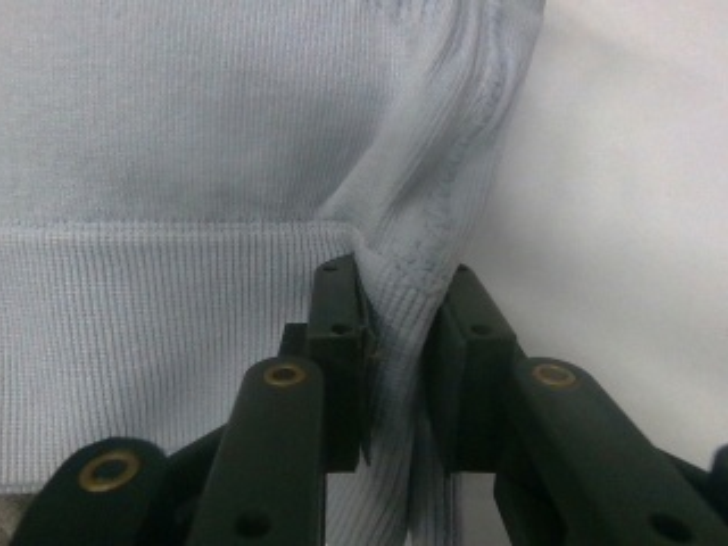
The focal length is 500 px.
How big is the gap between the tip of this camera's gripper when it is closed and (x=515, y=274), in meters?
0.044

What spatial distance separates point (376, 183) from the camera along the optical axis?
11.2 cm

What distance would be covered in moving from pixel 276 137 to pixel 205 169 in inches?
0.76

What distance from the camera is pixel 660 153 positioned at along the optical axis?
0.471 ft

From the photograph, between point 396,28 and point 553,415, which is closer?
point 553,415

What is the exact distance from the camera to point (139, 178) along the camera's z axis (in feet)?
0.389

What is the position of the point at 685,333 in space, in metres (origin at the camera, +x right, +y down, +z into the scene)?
(0.080, 0.015, 0.126)

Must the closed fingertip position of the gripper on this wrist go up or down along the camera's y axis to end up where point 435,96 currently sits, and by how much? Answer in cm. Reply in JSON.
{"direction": "up", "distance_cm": 4.3}

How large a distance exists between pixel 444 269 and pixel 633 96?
0.101m

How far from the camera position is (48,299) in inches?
4.43

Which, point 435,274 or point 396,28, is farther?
point 396,28

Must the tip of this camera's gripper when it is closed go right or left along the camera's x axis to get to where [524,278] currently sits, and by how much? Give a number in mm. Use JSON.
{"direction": "right", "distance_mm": 39}

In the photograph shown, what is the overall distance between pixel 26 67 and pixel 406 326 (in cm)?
11.6

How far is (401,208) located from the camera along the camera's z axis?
10.5cm

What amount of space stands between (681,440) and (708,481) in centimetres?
6.8

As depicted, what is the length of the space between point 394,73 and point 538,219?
0.184ft

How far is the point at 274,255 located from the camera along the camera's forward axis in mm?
121

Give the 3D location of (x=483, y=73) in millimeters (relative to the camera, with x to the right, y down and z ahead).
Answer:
(25, -42, 106)

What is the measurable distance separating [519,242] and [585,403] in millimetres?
80

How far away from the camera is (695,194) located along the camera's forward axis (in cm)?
13.8

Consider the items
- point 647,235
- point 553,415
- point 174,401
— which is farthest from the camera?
point 647,235

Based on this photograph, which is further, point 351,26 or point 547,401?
point 351,26

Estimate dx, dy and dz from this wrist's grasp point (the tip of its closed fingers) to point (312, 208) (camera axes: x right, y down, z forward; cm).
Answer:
(-1.6, -2.3, 1.3)

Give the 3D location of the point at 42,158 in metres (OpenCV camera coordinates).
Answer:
(-0.080, -0.028, 0.118)

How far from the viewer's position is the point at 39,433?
0.103m

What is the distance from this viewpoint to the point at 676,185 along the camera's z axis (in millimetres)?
140

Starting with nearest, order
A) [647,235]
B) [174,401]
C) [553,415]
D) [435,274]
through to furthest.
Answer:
[553,415], [435,274], [174,401], [647,235]
